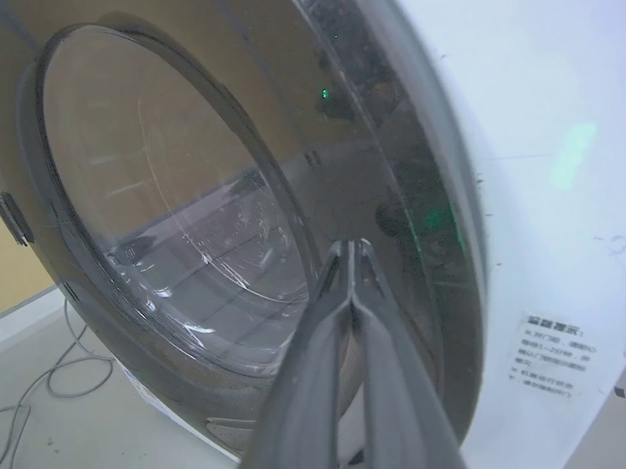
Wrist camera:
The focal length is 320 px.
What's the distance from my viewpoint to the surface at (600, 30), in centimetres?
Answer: 7.8cm from the camera.
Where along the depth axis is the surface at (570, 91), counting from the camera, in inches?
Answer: 3.5in from the camera.
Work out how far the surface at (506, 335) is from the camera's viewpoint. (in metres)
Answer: Depth: 0.135m.
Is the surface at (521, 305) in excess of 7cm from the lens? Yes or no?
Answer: yes
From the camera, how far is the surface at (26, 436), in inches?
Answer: The surface at (26, 436) sits about 25.1in away.
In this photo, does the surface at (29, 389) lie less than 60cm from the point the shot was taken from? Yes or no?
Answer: no
